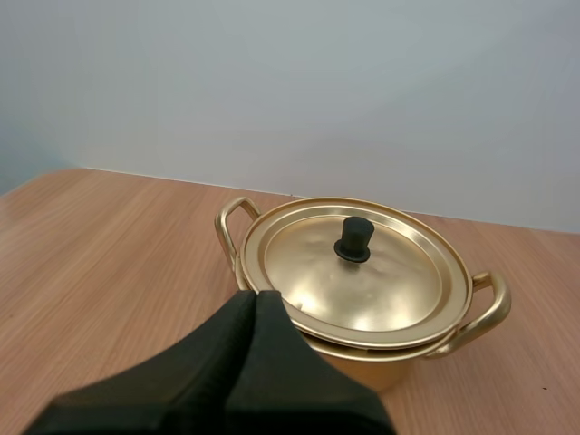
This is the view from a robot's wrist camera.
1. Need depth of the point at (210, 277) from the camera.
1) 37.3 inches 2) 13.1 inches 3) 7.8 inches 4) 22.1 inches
2
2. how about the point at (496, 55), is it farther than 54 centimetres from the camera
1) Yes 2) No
2
